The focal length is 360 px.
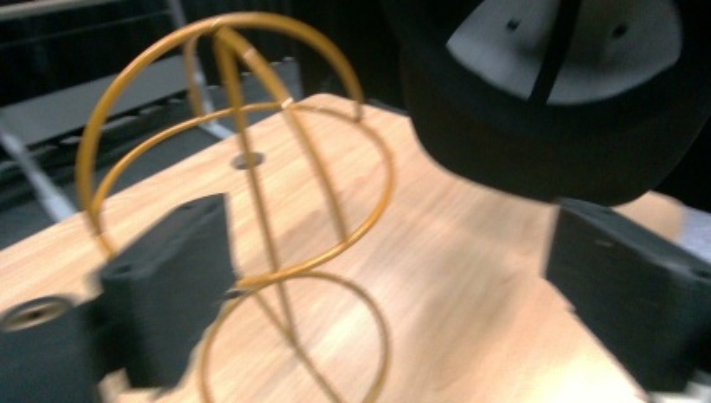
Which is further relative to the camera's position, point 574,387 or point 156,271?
point 574,387

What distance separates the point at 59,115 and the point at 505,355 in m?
1.74

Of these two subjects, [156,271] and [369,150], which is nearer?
[156,271]

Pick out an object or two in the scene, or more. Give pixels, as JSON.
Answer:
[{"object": "wire stand", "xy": [254, 168]}, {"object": "cap", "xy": [555, 93]}]

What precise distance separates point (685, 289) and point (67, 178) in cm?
203.1

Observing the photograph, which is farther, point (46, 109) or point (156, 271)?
point (46, 109)

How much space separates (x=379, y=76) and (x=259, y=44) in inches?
43.39

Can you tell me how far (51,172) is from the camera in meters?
1.64

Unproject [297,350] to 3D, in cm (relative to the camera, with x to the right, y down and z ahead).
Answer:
(-4.7, 12.6, 30.6)

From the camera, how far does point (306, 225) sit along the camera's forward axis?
1.400 feet

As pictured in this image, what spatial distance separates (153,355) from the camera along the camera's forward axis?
0.200ft

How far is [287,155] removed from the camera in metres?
0.55

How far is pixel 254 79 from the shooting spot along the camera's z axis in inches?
93.94

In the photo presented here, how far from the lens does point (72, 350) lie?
49mm

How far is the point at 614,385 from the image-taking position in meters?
0.27

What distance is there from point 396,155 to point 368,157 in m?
0.04

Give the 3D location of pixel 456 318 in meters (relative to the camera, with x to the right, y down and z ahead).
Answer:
(0.092, 0.105, 0.324)

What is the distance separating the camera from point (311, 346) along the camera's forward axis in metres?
0.31
